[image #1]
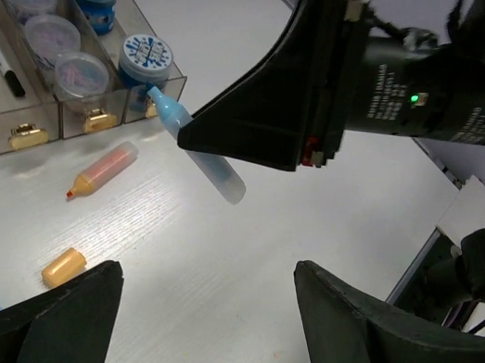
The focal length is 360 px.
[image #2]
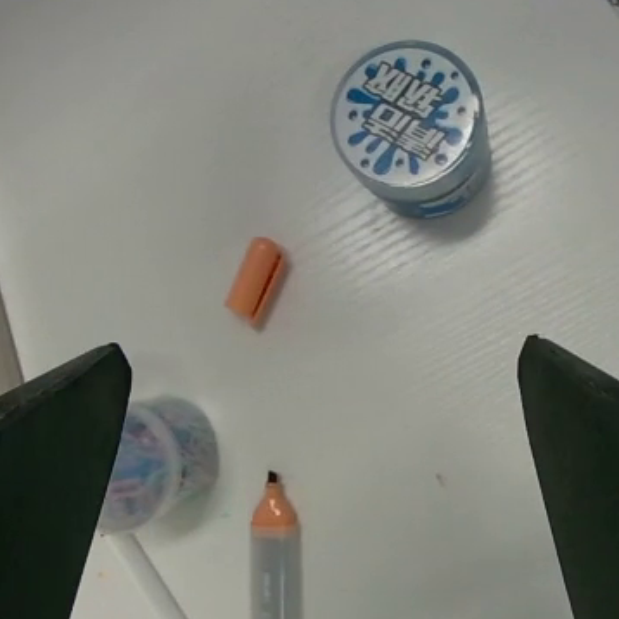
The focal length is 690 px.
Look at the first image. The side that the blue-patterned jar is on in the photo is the left.
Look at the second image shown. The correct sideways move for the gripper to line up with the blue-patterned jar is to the right.
